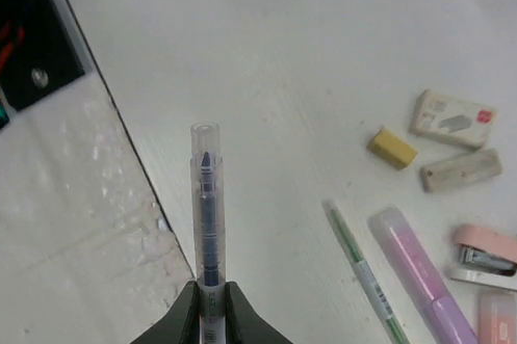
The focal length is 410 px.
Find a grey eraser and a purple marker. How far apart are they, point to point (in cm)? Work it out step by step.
Grey eraser: at (461, 170), depth ~ 30.3 cm
Purple marker: at (423, 280), depth ~ 29.9 cm
Gap across the image ~ 8.7 cm
Depth gap = 30.3 - 29.9 = 0.4 cm
Straight-line distance = sqrt(gap across the image**2 + depth gap**2) = sqrt(8.7**2 + 0.4**2) = 8.7 cm
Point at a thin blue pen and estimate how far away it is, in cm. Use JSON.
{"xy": [208, 212], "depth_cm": 11.8}
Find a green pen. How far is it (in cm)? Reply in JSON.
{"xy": [372, 282], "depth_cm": 31.3}
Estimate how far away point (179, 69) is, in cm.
34.4
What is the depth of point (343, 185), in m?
0.323
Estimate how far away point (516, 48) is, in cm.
31.4
